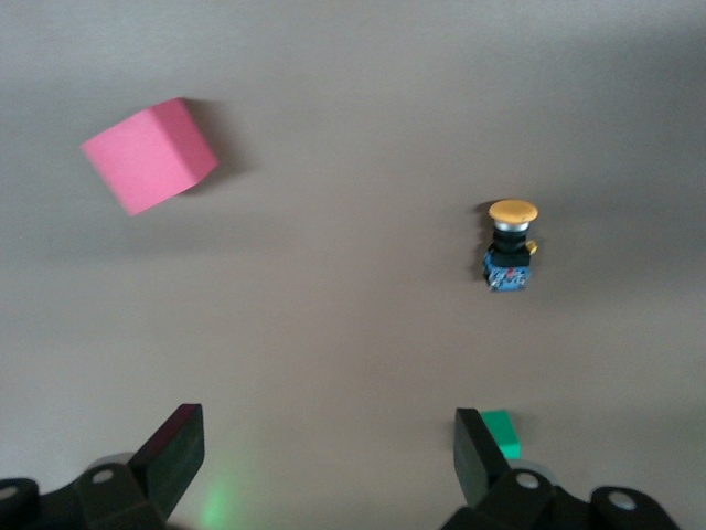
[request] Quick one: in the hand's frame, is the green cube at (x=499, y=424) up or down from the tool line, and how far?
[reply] down 14.2 cm
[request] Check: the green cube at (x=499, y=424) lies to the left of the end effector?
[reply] no
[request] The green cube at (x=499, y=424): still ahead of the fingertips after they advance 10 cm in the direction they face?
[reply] yes
